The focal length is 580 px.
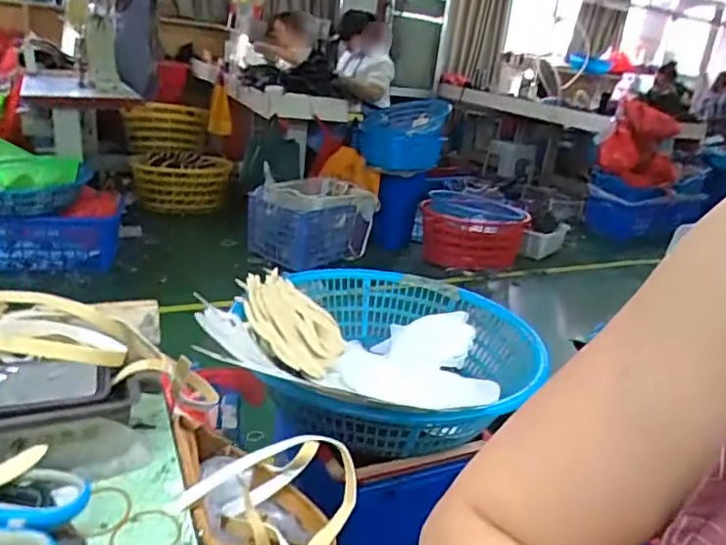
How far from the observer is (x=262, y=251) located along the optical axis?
281.7cm

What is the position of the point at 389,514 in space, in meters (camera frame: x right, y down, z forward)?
(0.041, 0.377, 0.898)

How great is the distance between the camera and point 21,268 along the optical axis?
2420mm

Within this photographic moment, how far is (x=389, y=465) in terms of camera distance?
2.809 feet

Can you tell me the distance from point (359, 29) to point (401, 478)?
2.395 meters

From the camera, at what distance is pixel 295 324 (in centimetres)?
102.7

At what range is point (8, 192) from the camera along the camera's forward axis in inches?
87.49

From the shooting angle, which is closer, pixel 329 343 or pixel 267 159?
pixel 329 343

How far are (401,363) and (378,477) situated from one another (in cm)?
29.0

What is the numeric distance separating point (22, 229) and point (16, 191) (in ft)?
0.558

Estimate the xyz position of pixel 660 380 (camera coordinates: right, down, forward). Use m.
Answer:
(0.121, 0.044, 0.234)

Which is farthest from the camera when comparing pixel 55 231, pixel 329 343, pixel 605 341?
pixel 55 231

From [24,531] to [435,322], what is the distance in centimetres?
89.1

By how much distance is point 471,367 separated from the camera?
1091 mm

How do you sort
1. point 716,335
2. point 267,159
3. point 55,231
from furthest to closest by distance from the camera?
point 267,159 → point 55,231 → point 716,335

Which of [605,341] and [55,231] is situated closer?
[605,341]

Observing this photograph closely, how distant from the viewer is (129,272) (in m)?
2.567

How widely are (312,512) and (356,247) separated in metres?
2.368

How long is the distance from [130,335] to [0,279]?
2334mm

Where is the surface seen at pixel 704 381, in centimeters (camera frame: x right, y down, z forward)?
(13.4, 4.3, 22.6)

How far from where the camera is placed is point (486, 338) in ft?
3.635

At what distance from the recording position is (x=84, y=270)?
2.486 meters

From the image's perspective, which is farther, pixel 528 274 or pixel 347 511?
pixel 528 274
